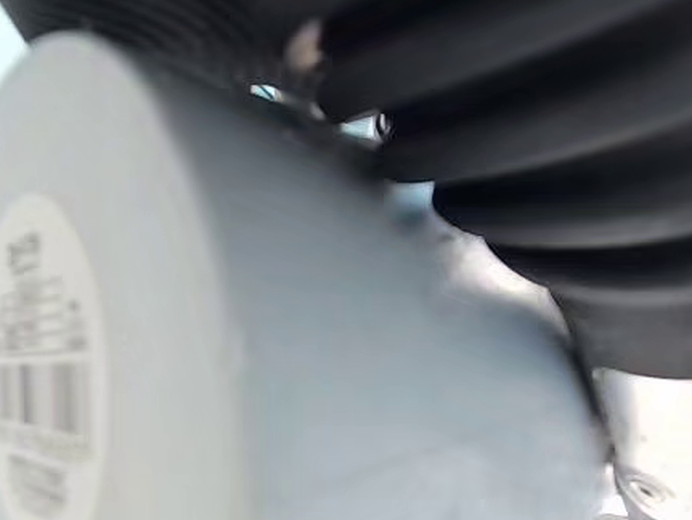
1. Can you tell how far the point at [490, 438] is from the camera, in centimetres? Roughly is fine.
7 centimetres.
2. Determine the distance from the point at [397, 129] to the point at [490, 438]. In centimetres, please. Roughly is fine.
5 centimetres.
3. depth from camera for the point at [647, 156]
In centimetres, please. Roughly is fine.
6 centimetres.
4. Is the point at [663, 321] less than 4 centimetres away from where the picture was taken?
No.
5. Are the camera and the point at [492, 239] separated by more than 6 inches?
No.
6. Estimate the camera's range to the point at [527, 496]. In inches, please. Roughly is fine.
3 inches.
